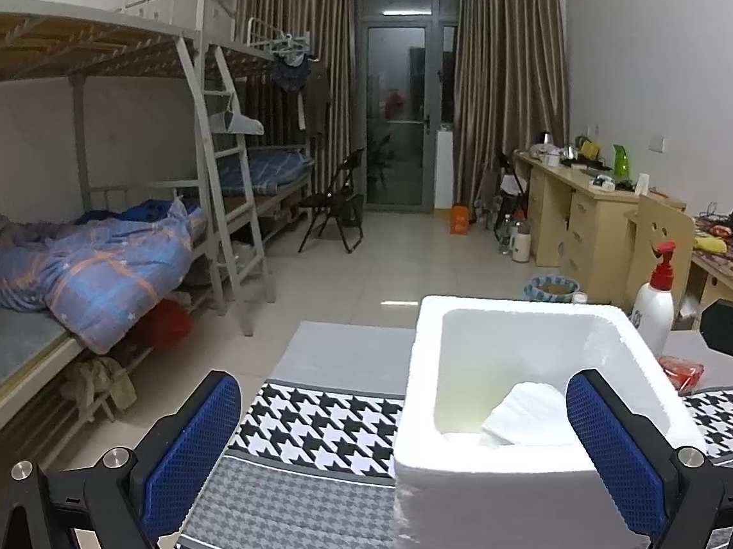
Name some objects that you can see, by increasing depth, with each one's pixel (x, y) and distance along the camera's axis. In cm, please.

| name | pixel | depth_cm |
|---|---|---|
| white foam piece | [531, 413] | 28.5 |
| red plastic package | [685, 375] | 41.1 |
| wooden chair | [657, 222] | 113.8 |
| red plastic package | [163, 328] | 151.3 |
| blue basket | [534, 290] | 179.7 |
| wooden desk | [580, 229] | 196.6 |
| black folding chair | [341, 202] | 311.7 |
| blue plaid blanket | [271, 169] | 316.0 |
| black folding chair | [509, 204] | 317.6 |

